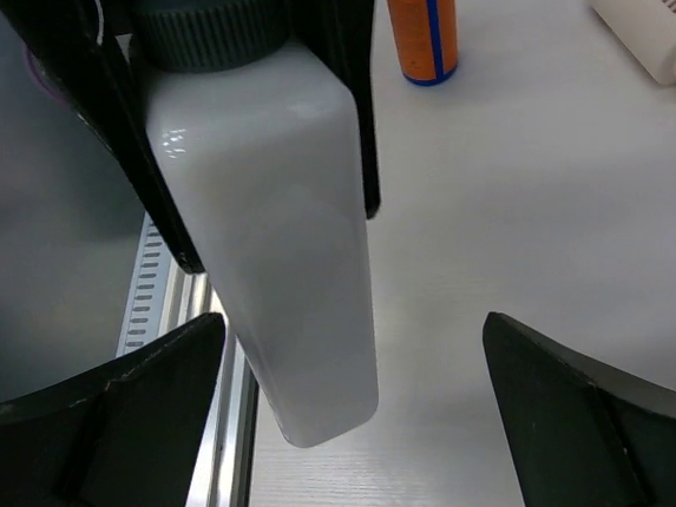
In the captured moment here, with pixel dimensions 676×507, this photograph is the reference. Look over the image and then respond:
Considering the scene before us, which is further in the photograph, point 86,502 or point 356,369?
point 356,369

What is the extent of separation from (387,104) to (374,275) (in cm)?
17.3

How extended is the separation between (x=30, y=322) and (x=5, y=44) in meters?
0.437

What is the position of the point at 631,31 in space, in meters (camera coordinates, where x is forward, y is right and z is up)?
(0.355, 0.232, 0.176)

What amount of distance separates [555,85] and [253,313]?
381 mm

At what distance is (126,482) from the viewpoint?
90 millimetres

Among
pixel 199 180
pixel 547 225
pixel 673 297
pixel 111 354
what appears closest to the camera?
pixel 199 180

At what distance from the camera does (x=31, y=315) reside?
0.468 metres

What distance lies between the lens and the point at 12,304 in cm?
48.0

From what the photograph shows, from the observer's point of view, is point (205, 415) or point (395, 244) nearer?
point (205, 415)

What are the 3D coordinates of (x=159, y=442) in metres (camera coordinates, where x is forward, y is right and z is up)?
(0.104, -0.040, -0.043)

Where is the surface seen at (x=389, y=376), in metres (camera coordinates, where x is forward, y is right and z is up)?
(0.347, 0.039, -0.093)

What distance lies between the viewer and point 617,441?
7.1 centimetres

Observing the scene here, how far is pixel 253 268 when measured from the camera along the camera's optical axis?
121mm

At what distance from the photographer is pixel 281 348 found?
5.76 inches

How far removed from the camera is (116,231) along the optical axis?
47.9cm

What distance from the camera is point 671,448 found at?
58 millimetres

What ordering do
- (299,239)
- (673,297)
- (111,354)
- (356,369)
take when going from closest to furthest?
(299,239), (356,369), (673,297), (111,354)

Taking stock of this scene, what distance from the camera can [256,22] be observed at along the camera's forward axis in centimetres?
10.3

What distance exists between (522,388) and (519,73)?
0.379m

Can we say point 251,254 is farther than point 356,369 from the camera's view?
No

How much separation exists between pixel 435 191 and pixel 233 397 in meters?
0.240

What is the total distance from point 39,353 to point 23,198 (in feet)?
0.634
